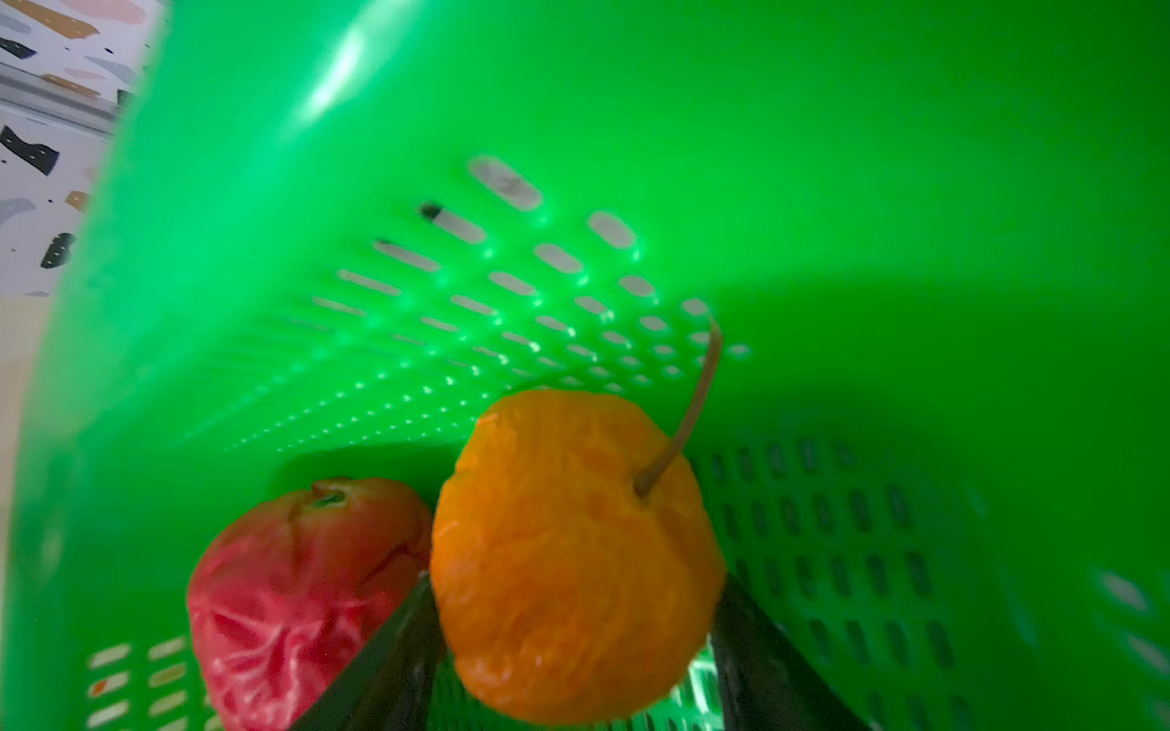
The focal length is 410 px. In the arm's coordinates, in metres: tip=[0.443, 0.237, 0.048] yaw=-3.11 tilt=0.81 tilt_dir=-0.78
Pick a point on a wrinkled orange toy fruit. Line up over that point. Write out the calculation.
Wrinkled orange toy fruit: at (579, 574)
Spot straight below the gripper: (571, 594)
Gap right in the picture ≈ 0.018 m
Gap up in the picture ≈ 0.015 m
Picture right, in the arm's axes = (cos(yaw), sin(yaw)) = (cos(-3.11), sin(-3.11)) = (-1.000, -0.032)
Picture up, in the arm's axes = (-sin(yaw), cos(yaw)) = (0.032, -1.000)
Move = gap right · picture right + gap up · picture up = 0.018 · (-1.000, -0.032) + 0.015 · (0.032, -1.000) = (-0.018, -0.016) m
New position = tip + move = (0.443, 0.237) + (-0.018, -0.016) = (0.425, 0.221) m
Distance to move = √((-0.018)² + (-0.016)²) = 0.024 m
Already lined up (within 0.02 m)? 0.024 ≥ 0.02, so no
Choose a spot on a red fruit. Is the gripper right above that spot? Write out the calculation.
Red fruit: at (311, 569)
Spot straight below the gripper: (571, 594)
Gap right in the picture ≈ -0.060 m
Gap up in the picture ≈ 0.002 m
Picture right, in the arm's axes = (cos(yaw), sin(yaw)) = (cos(-3.11), sin(-3.11)) = (-1.000, -0.032)
Picture up, in the arm's axes = (-sin(yaw), cos(yaw)) = (0.032, -1.000)
Move = gap right · picture right + gap up · picture up = -0.060 · (-1.000, -0.032) + 0.002 · (0.032, -1.000) = (0.060, 0.000) m
New position = tip + move = (0.443, 0.237) + (0.060, 0.000) = (0.503, 0.237) m
Distance to move = √(0.060² + 0.000²) = 0.060 m
Lined up (within 0.02 m)? 0.060 ≥ 0.02, so no
